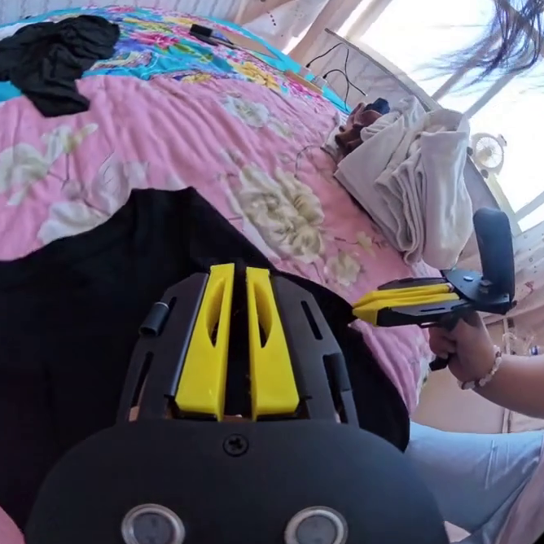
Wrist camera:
[INFO] viewer distance to the point at <155, 168> (mm): 279
[INFO] depth gap the point at <266, 188> vs the point at <287, 393> (mm): 324
[INFO] larger camera distance the point at <204, 187> or the point at <193, 366>: point at <204, 187>
